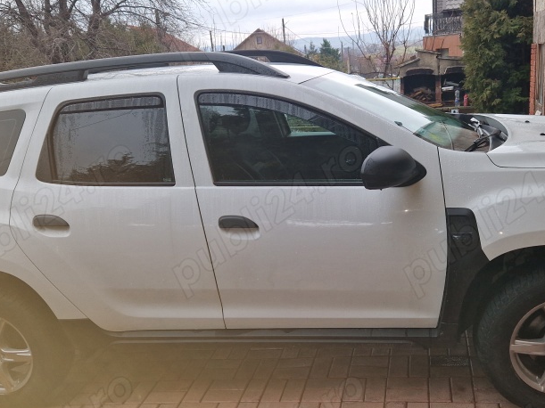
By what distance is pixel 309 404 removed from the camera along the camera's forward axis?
347 cm

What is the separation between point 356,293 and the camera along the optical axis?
316cm

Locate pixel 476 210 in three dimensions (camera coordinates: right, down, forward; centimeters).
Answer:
(97, 3, 292)

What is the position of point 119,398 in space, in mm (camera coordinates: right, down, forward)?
(-919, 1177, 3838)

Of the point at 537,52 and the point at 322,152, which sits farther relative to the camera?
the point at 537,52

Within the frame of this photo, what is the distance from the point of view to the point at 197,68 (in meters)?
3.60

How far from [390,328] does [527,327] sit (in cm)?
68

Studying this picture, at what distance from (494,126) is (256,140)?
1.48m

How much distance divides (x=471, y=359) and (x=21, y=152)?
2.85m

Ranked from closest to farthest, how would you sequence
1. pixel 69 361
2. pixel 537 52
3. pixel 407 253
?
pixel 407 253 < pixel 69 361 < pixel 537 52

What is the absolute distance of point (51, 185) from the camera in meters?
3.49

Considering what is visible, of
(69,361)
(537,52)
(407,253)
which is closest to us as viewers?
(407,253)

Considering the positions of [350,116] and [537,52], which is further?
[537,52]

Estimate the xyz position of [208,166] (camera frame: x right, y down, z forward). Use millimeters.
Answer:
(-325, -194, 3267)

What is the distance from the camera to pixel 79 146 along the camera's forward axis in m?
3.50

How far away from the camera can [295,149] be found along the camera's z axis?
3.21 m

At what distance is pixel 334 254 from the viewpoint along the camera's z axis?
122 inches

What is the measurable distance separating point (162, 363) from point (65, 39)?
6.86 m

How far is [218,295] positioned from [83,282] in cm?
74

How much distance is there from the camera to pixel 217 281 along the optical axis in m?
3.31

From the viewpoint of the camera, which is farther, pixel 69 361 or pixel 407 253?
pixel 69 361

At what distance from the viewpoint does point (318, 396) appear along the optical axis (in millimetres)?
3535

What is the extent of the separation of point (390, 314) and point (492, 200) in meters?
0.78
